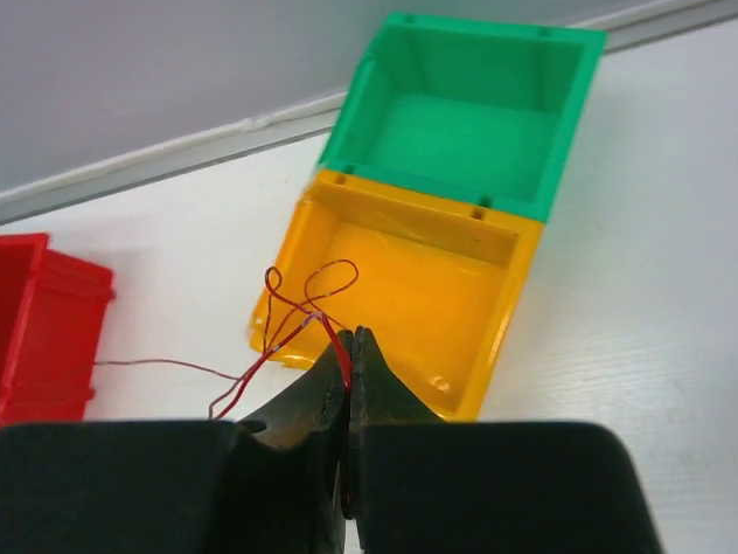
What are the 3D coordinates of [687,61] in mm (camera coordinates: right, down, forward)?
(225, -153, 323)

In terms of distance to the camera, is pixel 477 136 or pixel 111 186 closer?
pixel 477 136

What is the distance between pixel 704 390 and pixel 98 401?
0.452m

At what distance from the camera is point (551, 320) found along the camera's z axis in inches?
11.91

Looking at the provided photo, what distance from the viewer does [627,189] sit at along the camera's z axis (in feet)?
1.020

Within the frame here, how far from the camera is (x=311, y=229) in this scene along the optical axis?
33.5cm

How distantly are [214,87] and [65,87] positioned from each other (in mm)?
120

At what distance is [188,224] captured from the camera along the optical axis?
0.419 m

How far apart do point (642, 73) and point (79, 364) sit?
1.647 feet

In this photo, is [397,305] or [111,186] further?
[111,186]

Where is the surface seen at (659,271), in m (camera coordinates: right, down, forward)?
(0.185, -0.003, 0.291)

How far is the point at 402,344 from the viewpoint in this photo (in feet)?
1.068

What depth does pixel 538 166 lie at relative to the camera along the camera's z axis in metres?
0.330

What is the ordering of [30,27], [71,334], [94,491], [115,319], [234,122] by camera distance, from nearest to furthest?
[94,491] < [30,27] < [71,334] < [115,319] < [234,122]

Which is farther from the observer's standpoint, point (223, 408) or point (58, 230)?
point (58, 230)

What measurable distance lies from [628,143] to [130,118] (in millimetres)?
420

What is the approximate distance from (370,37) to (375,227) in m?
0.152

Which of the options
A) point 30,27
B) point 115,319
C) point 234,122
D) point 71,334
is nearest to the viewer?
point 30,27

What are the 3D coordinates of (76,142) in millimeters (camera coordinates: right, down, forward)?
(-288, -133, 452)

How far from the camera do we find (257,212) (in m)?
0.399

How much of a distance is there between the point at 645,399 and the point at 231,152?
390 millimetres

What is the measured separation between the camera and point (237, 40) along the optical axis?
352mm

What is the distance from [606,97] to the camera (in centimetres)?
33.3
